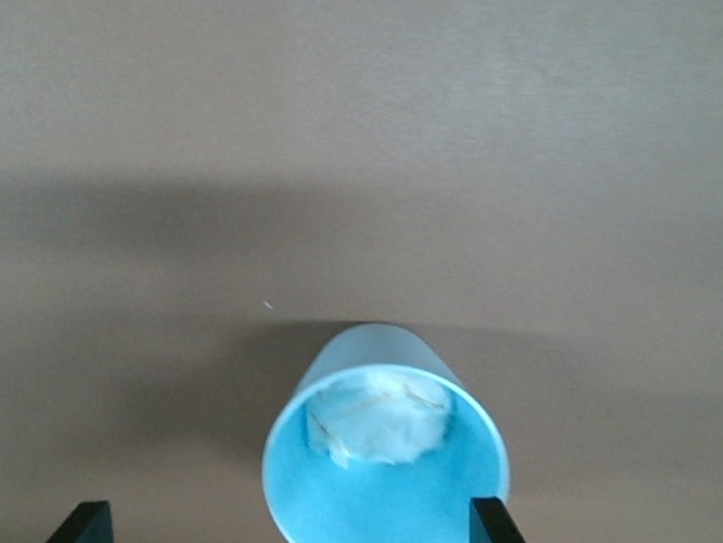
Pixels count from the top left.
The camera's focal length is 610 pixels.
**Quick check: how far is the white wad at (378, 418) from point (708, 52) in millimeters?**
190 mm

**In this picture, how far from the camera is the white wad at (378, 418) in millimeters?**
242 mm

**Measure the straight-line distance from point (145, 441) to point (571, 218). In millimeters, please.**
210 mm

